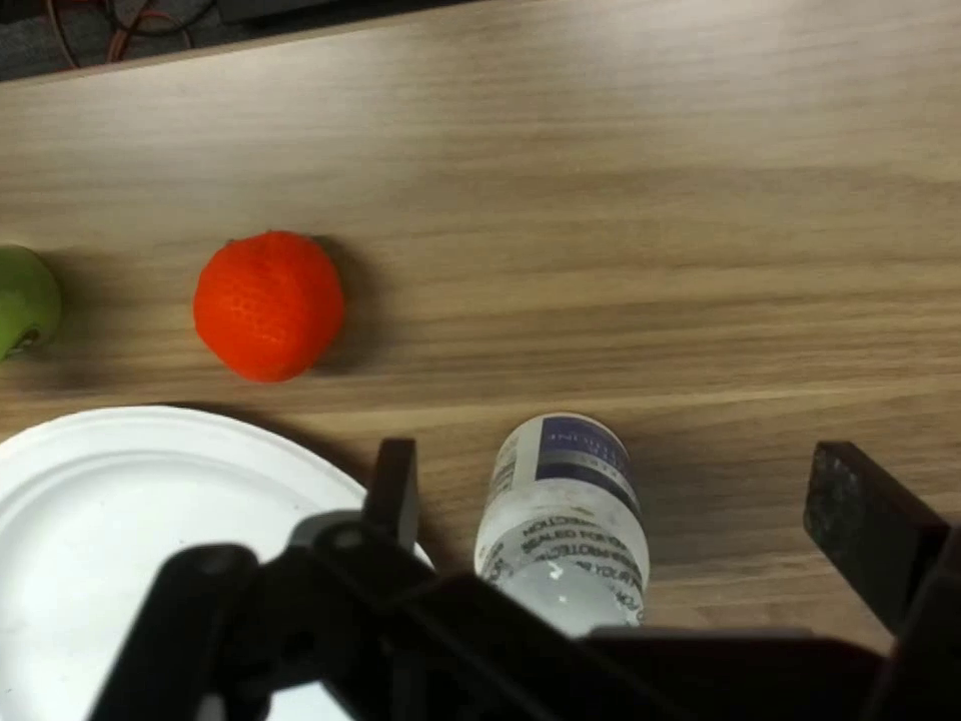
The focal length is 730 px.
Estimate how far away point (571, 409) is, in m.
0.250
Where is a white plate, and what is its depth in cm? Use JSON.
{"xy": [119, 484], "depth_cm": 26.9}
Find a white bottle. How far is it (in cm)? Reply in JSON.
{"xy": [560, 552], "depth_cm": 17.1}
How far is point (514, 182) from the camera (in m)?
0.233
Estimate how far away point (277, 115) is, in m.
0.236
